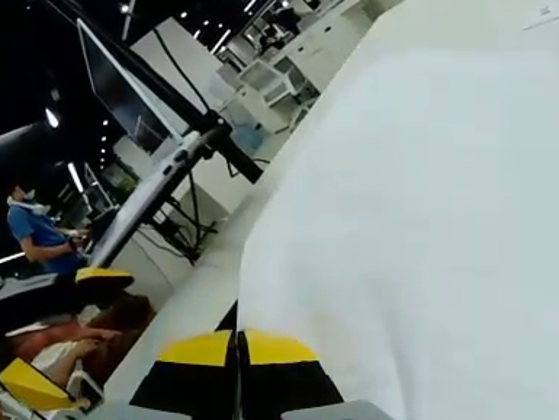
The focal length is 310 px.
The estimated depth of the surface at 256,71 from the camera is 299.3 cm.
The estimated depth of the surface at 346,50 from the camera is 222.4 cm.
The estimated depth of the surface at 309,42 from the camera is 238.0 cm.
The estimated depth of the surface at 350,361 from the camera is 15.0 cm.
